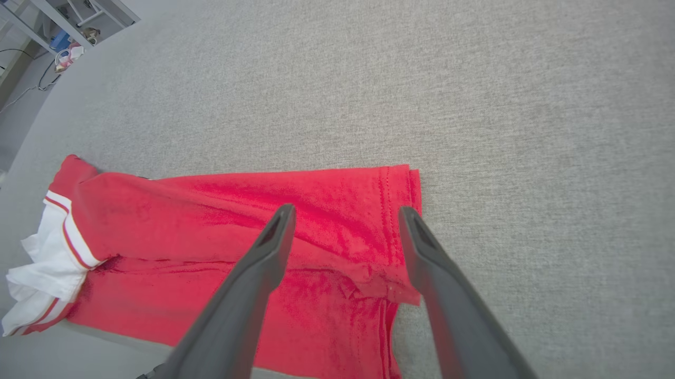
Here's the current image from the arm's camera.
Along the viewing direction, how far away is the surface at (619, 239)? 12.3 centimeters
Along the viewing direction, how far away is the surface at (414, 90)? 18.2 centimeters
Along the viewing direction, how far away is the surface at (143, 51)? 35.5 centimeters
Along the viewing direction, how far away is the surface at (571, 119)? 14.4 centimeters
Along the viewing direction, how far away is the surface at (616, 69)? 14.4 centimeters
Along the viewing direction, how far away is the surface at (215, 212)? 20.1 centimeters
